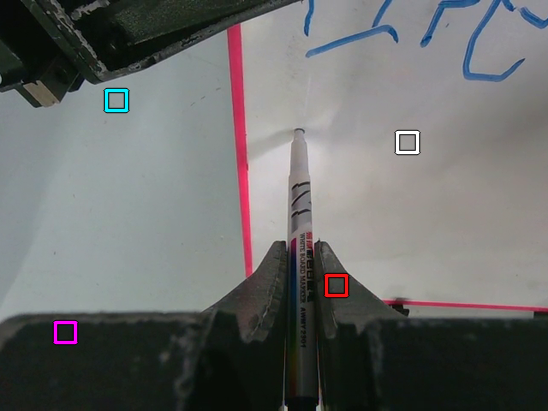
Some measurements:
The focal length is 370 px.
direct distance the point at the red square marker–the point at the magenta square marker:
7.0 centimeters.
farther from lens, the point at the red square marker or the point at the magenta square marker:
The point at the red square marker.
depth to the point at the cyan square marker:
34.5 centimeters.
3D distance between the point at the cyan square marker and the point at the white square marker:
27.1 centimeters.
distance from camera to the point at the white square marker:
18.6 centimeters.
